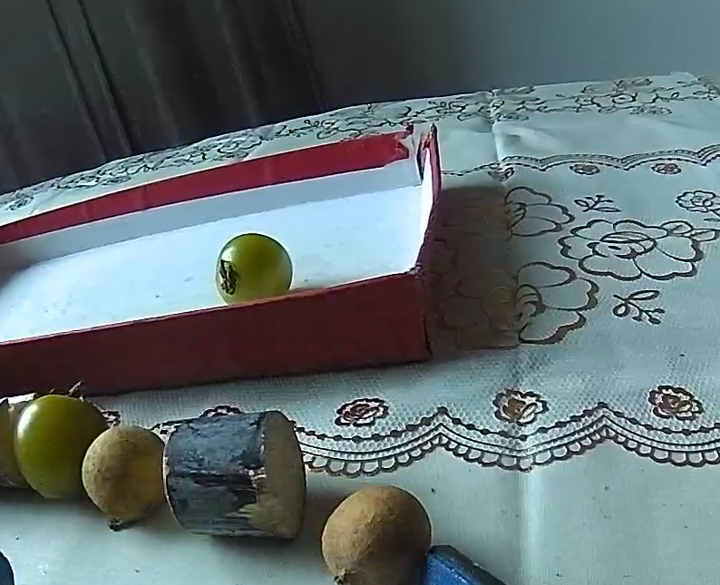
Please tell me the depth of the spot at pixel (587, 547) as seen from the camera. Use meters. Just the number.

0.157

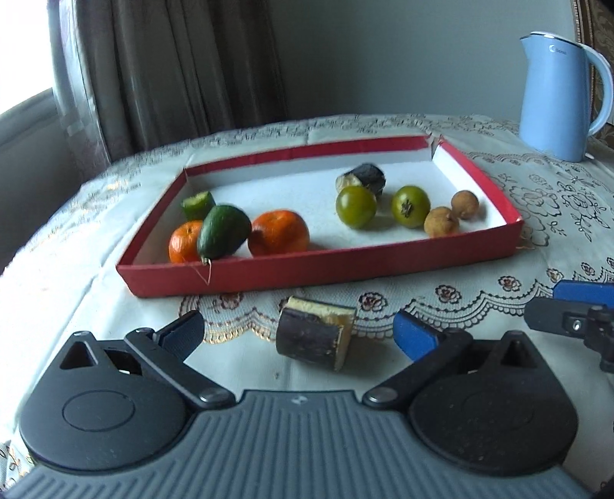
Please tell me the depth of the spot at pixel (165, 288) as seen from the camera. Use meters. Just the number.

0.192

